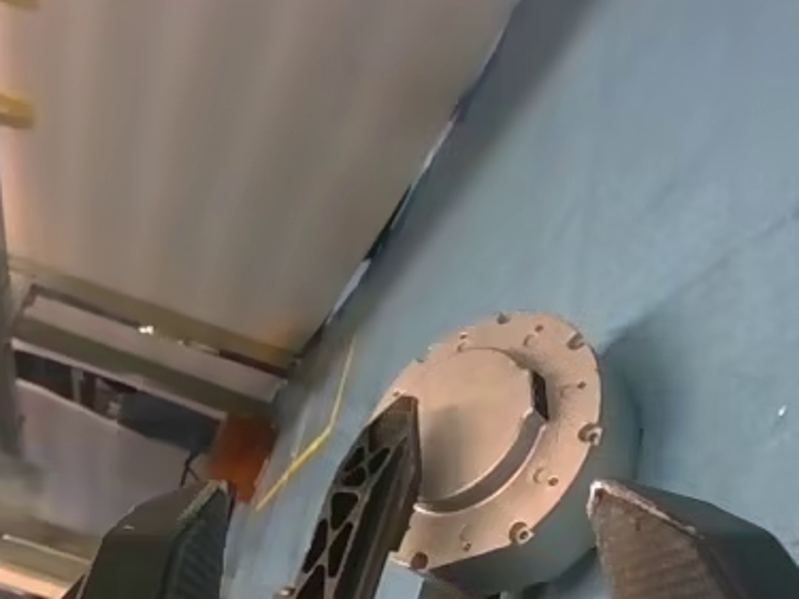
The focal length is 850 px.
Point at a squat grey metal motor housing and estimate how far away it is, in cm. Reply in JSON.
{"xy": [523, 421], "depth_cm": 24.9}
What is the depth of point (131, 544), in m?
0.080
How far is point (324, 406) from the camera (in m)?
0.838
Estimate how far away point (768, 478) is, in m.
0.203
